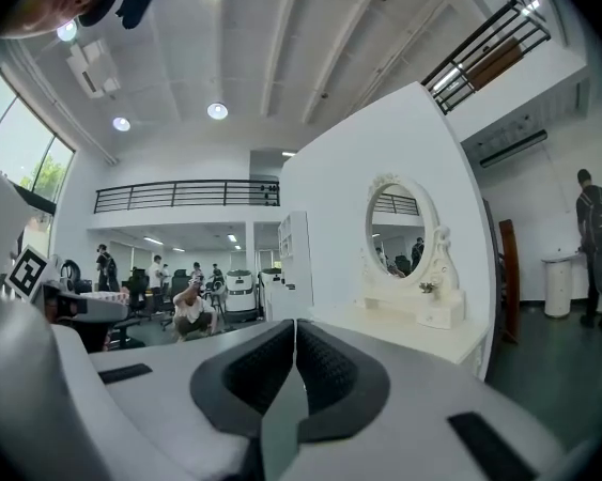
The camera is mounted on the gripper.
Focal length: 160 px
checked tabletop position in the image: not in frame
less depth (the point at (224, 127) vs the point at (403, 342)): the point at (403, 342)
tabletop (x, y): (414, 325)
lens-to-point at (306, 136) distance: 15.9ft
